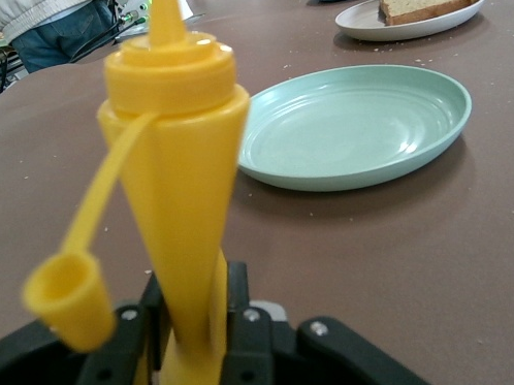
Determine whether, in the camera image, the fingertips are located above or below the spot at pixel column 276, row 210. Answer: Below
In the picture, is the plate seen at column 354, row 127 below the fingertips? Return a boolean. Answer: False
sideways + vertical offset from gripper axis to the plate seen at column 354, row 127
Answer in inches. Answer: Right 4.7 inches, up 1.9 inches
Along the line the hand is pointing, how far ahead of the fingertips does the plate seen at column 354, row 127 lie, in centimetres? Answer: About 18.6 centimetres
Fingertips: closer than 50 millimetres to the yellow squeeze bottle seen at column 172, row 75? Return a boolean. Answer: False
